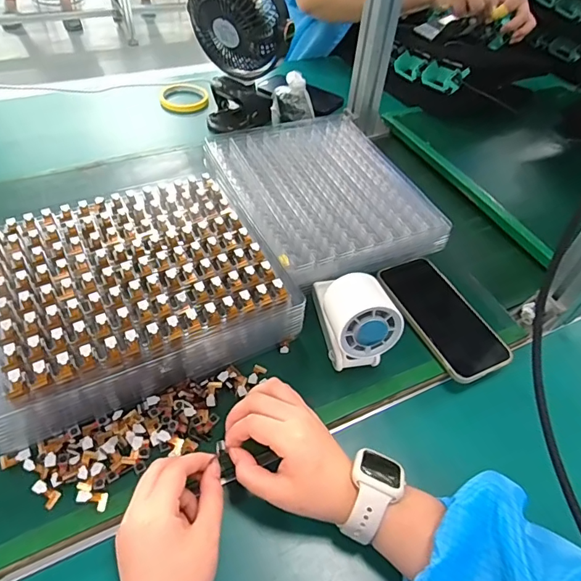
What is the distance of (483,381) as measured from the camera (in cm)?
46.0

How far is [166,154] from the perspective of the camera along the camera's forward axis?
706mm

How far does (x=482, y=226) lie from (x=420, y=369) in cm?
30.8

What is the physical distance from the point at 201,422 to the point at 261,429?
0.083 m

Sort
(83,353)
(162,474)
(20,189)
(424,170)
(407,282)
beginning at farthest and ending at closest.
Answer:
(424,170) → (20,189) → (407,282) → (83,353) → (162,474)

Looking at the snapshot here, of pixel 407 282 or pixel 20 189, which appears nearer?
pixel 407 282

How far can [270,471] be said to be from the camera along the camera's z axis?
35.2 centimetres

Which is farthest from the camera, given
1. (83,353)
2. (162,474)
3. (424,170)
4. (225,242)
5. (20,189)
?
(424,170)

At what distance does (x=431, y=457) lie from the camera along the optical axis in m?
0.460

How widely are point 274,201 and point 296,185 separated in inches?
1.88

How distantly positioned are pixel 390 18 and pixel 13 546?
0.760 metres

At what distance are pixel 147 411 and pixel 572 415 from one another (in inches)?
17.60

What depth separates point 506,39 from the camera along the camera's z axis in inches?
34.93

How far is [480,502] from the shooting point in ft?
1.063

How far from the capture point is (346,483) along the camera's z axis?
1.135 feet

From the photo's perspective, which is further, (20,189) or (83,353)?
(20,189)

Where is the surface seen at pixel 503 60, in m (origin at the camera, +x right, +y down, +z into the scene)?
(0.436, -0.471, 0.911)

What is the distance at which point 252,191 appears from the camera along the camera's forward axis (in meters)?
0.582

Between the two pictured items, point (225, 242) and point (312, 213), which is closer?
point (225, 242)

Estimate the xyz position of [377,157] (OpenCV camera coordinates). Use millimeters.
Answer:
(130, -198, 665)

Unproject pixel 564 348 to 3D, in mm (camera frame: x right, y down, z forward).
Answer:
(314, 67, 513)

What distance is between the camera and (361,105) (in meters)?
0.751

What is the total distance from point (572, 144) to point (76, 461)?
0.874 meters
